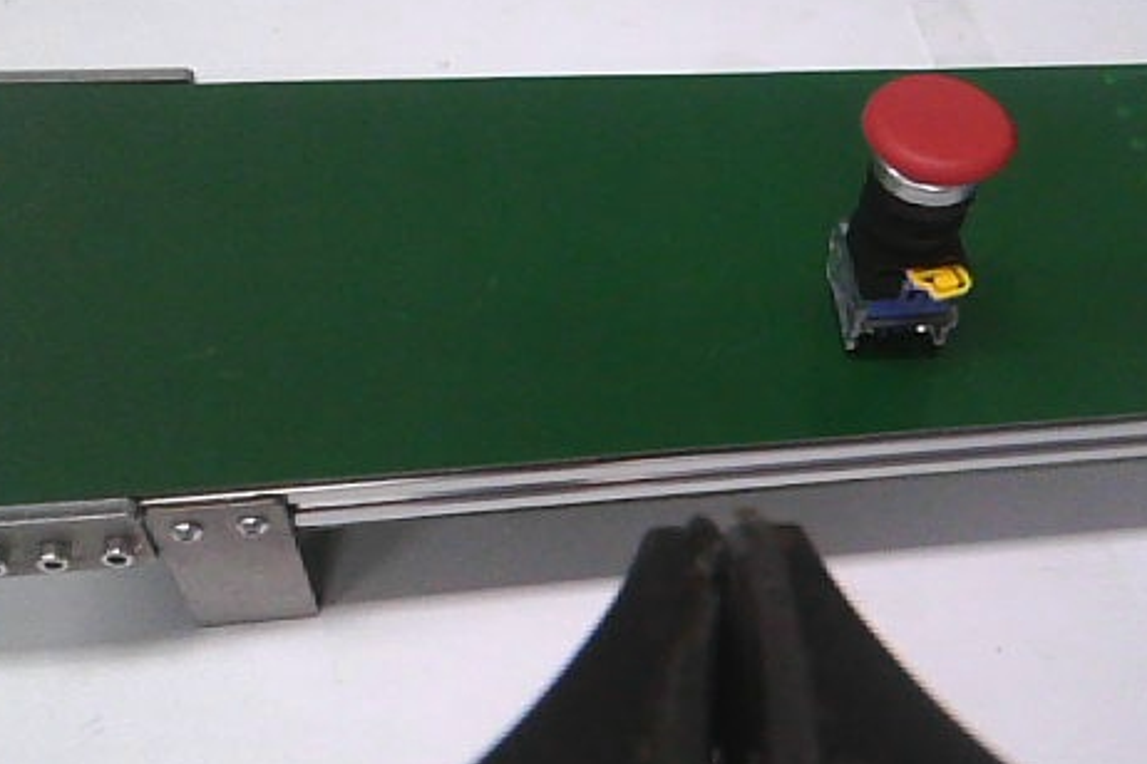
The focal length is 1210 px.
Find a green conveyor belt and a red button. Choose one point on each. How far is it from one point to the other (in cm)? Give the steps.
Green conveyor belt: pixel (204, 288), depth ≈ 34.1 cm
Red button: pixel (937, 127), depth ≈ 30.4 cm
Gap in the image plane ≈ 20.2 cm
Depth gap = 34.1 - 30.4 = 3.7 cm
Distance = √(gap in the image plane² + depth gap²) = √(20.2² + 3.7²) = 20.5 cm
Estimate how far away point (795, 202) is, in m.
0.39
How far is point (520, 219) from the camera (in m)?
0.37
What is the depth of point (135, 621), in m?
0.35
